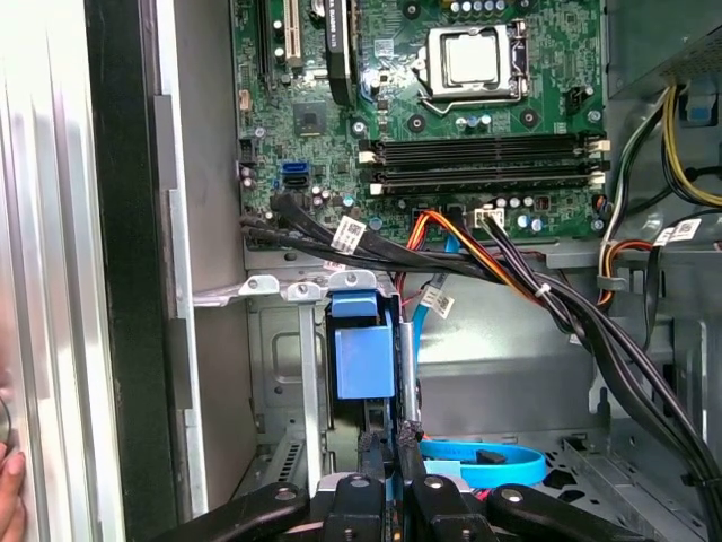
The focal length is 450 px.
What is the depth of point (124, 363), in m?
0.149
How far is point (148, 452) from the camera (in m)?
0.150
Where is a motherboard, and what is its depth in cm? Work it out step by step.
Location: (387, 110)
Edge pixels: (238, 121), (602, 121)
Size in pixels = 602 - 238 = 364 px
True size ≈ 24.4 cm
Depth = focal length * true size / size in pixels = 450 * 24.4 / 364 = 30.2 cm
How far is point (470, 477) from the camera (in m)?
0.160
